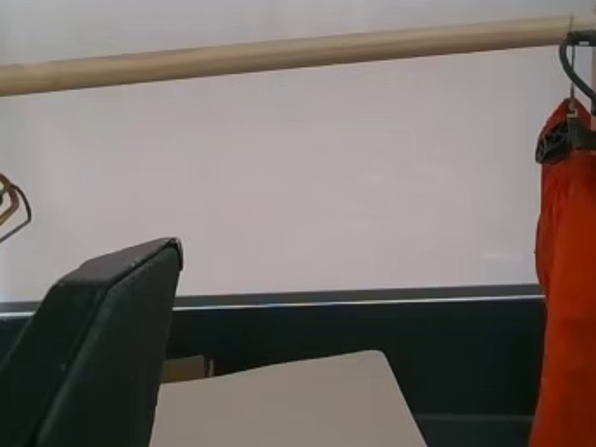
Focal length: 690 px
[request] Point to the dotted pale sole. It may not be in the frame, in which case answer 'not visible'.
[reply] not visible
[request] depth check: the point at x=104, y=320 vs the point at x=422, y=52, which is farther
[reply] the point at x=422, y=52
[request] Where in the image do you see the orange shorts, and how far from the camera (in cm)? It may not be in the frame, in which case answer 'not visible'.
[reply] x=576, y=346, 58.9 cm
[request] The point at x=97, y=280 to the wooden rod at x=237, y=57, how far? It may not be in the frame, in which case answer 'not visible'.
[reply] ~56.4 cm
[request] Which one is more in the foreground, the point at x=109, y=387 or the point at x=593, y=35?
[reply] the point at x=109, y=387
